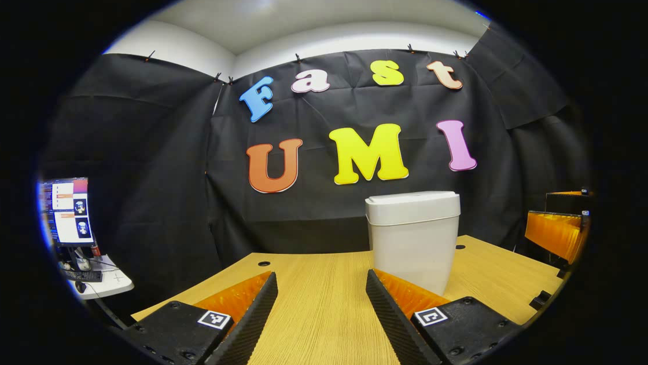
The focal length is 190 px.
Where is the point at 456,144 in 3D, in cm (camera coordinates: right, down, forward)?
(63.0, -22.2, 70.8)

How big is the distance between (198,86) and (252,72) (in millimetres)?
411

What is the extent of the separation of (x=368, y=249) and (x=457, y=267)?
40.0 centimetres

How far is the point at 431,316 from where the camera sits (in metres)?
0.056

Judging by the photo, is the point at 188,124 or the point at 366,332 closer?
the point at 366,332

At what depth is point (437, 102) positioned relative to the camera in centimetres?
75.9

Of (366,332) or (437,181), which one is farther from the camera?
(437,181)

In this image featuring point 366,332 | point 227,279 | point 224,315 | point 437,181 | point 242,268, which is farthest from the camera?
point 437,181

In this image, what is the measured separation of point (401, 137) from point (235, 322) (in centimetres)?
88.0

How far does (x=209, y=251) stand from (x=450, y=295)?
1035 mm

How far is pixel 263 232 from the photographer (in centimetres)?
81.6

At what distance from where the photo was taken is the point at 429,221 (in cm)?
28.7

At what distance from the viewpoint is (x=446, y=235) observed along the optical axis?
0.916 ft

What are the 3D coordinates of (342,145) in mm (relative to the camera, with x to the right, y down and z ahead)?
(82, -188, 814)

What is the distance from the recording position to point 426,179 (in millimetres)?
723

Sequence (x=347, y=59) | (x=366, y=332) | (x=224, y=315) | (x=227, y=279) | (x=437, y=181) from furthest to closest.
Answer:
(x=347, y=59) > (x=437, y=181) > (x=227, y=279) > (x=366, y=332) > (x=224, y=315)

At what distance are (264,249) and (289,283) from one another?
407 millimetres

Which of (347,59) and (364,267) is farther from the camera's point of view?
(347,59)

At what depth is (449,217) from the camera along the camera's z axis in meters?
0.278

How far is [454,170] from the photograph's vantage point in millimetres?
704

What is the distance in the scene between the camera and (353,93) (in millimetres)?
859

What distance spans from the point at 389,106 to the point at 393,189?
1.548 feet

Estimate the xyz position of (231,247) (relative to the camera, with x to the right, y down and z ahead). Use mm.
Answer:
(-487, 379, 830)
